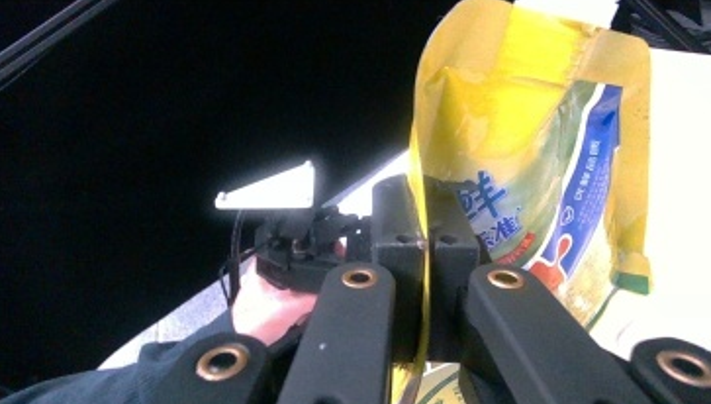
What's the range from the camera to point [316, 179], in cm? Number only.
36.0
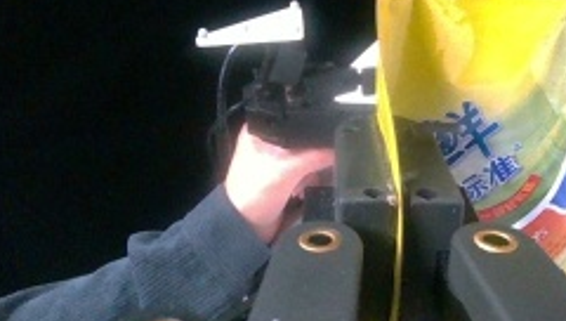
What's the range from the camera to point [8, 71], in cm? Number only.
109.1
